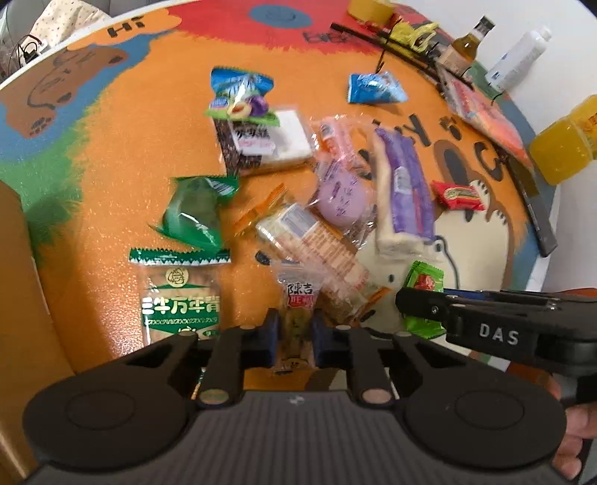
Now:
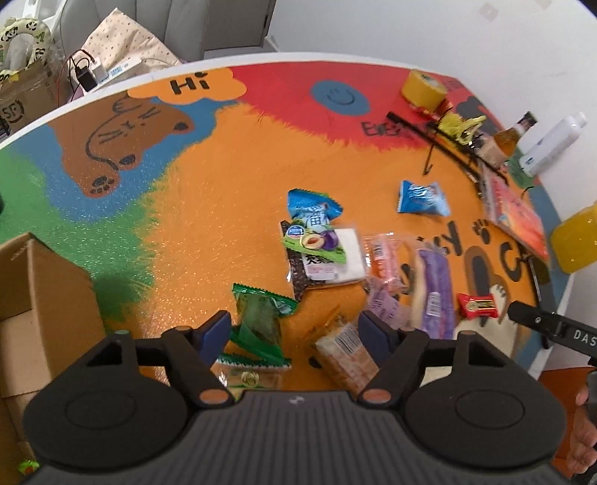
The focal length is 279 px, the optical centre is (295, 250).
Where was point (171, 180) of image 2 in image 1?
[103, 102]
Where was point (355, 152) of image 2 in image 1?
[296, 55]
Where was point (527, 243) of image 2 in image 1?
[503, 143]
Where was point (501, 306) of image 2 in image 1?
[486, 202]
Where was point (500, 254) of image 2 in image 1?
[475, 152]
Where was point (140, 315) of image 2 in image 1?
[69, 234]
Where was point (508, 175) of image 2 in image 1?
[473, 85]
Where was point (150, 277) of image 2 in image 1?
[79, 193]
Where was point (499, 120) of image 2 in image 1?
hidden
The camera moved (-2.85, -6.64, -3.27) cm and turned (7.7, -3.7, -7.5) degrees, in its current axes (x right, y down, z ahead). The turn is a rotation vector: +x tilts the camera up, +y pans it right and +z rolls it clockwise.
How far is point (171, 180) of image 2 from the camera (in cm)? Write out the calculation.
In image 1: (103, 102)
Lens distortion: too large to triangulate
Depth: about 25.5 cm
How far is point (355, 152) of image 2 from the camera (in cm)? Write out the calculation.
In image 1: (296, 55)
Lens distortion: too large to triangulate
Depth: about 33.0 cm
